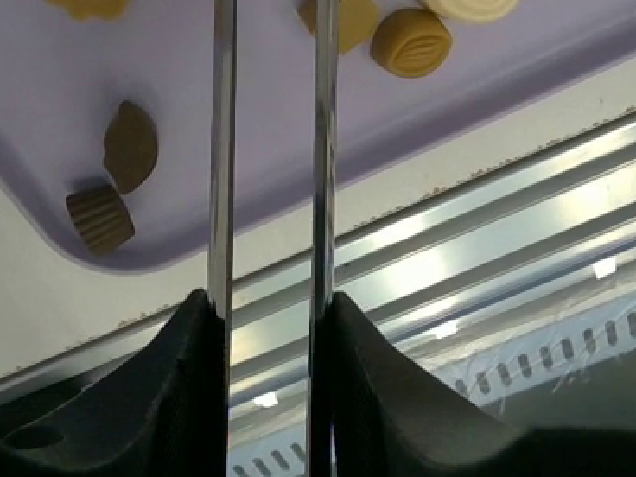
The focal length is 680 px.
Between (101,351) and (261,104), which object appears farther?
(101,351)

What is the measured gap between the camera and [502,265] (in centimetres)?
30.4

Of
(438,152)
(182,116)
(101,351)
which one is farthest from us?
(101,351)

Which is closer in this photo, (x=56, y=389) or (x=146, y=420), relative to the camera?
(x=146, y=420)

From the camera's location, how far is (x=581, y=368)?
0.348 meters

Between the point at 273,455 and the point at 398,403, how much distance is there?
27.8cm

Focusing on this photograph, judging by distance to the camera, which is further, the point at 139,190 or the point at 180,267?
the point at 180,267

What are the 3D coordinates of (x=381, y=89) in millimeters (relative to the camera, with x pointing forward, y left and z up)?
(246, -23, 54)

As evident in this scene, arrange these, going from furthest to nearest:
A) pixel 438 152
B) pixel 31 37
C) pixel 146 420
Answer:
pixel 438 152 > pixel 31 37 > pixel 146 420

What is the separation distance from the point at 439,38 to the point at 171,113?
0.312ft

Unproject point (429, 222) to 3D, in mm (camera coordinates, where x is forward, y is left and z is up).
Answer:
(285, -46, 7)

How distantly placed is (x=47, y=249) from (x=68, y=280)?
17 millimetres

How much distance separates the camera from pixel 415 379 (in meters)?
0.102

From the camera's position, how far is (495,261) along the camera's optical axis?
303 mm

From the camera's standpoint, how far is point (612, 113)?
0.886ft

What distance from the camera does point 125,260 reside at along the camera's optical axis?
0.857ft

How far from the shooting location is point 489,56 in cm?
24.5

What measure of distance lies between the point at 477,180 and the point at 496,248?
1.41 inches

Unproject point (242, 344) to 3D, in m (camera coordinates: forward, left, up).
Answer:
(0.307, 0.034, -0.048)

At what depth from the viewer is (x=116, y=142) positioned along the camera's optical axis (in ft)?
0.748

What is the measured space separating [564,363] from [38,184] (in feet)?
0.852

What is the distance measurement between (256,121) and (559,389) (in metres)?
0.218

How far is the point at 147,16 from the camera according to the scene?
21.8 centimetres
